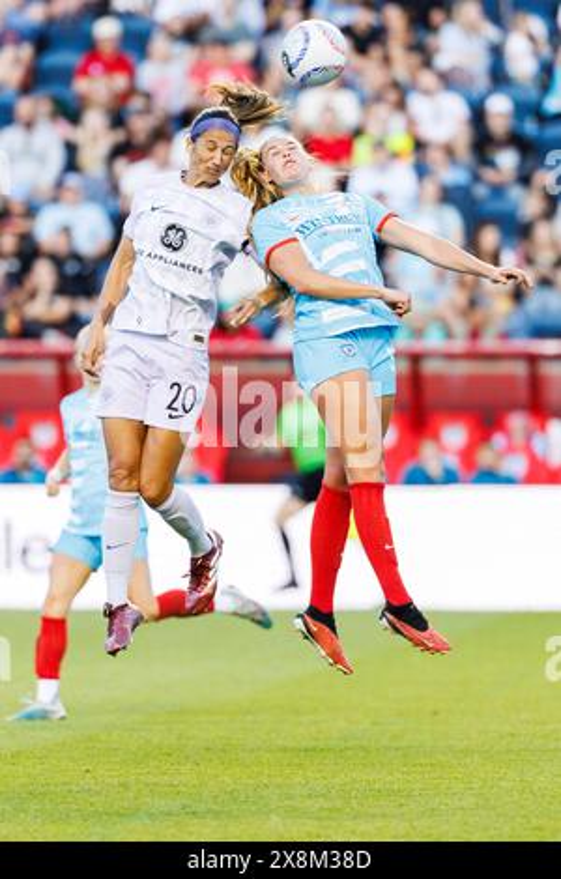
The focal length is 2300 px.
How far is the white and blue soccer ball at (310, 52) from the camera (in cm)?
1048.4
